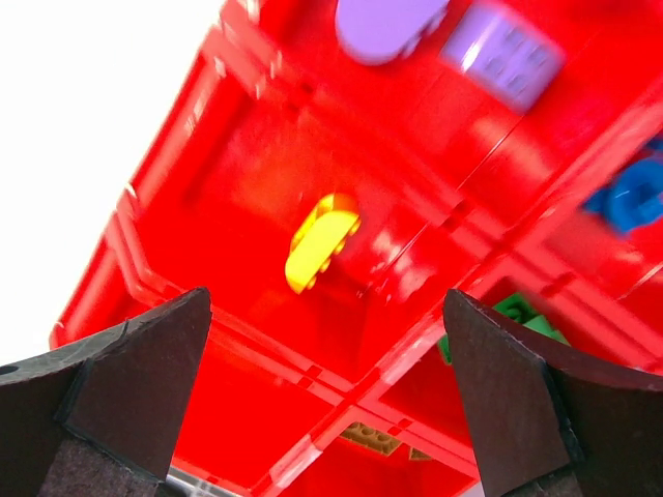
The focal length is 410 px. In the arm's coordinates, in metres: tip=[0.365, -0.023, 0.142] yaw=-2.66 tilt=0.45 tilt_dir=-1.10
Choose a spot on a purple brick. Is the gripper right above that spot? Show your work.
Purple brick: pixel (502, 52)
Where the gripper would land: (331, 208)
Offset right in the image ≈ 0.090 m
Offset up in the image ≈ 0.084 m
Image right, in the arm's axes = (cos(yaw), sin(yaw)) = (cos(-2.66), sin(-2.66)) = (-0.886, -0.463)
Image up, in the arm's axes = (-sin(yaw), cos(yaw)) = (0.463, -0.886)
Move = offset right × image right + offset up × image up = 0.090 × (-0.886, -0.463) + 0.084 × (0.463, -0.886) = (-0.041, -0.116) m
Target = tip + move = (0.365, -0.023) + (-0.041, -0.116) = (0.324, -0.139) m
Length of the move = √((-0.041)² + (-0.116)²) = 0.123 m
Lined up (within 0.02 m)? 0.123 ≥ 0.02, so no
